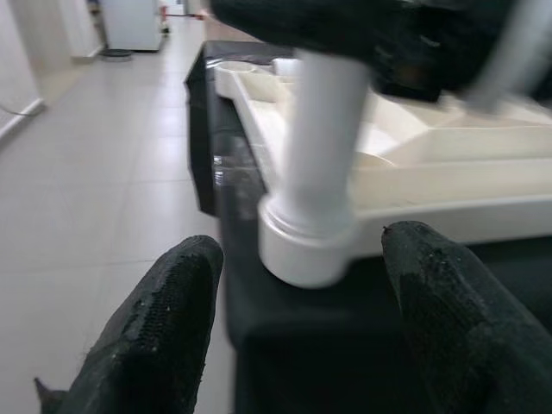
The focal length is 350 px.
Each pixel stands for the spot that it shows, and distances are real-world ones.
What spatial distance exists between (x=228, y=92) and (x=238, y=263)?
11.69 inches

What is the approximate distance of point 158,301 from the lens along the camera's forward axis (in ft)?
0.222

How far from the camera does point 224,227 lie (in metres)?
0.253

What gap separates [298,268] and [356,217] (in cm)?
4.2

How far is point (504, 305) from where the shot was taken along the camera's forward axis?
6.2 cm

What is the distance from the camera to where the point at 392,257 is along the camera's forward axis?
90mm

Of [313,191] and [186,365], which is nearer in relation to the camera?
[186,365]

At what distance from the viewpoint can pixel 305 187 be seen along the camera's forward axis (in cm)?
17.6

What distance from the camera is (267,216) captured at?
0.646ft

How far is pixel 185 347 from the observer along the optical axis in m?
0.071

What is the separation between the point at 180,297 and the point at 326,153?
0.353 feet

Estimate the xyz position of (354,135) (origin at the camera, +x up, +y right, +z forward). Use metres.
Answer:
(0.032, 0.031, 0.159)

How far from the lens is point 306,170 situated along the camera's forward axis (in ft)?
0.558

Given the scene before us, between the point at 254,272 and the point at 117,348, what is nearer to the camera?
the point at 117,348

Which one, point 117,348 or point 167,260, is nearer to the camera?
point 117,348

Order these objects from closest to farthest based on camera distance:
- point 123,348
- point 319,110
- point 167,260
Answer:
point 123,348 → point 167,260 → point 319,110

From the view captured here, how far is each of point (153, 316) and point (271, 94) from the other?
1.298ft

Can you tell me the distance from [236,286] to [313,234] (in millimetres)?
58

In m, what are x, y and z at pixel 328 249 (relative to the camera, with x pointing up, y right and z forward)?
(-0.022, 0.023, 0.186)

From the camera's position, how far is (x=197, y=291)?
0.258 feet

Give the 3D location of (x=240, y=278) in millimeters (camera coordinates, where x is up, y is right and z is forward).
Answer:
(-42, -26, 212)

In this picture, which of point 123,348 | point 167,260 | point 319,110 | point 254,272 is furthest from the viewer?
point 254,272
